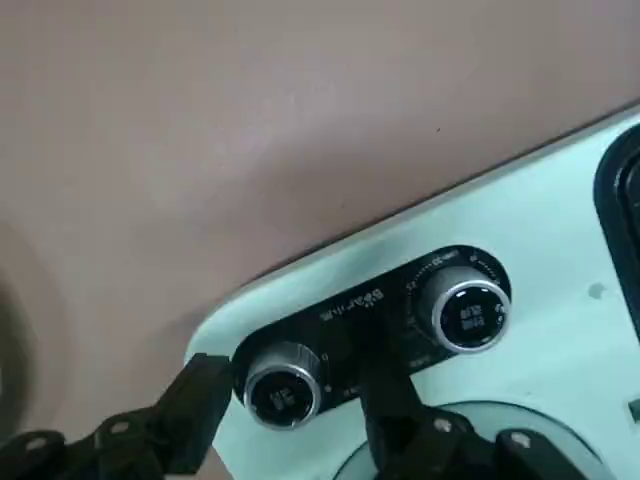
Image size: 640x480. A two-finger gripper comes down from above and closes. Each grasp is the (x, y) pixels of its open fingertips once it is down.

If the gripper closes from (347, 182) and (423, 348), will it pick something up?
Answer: No

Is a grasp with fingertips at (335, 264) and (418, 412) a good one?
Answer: No

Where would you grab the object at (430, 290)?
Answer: [[405, 350], [505, 259]]

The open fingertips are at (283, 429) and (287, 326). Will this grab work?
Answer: Yes

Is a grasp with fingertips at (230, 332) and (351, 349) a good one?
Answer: No

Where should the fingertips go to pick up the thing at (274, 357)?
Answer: [[225, 369], [343, 388]]

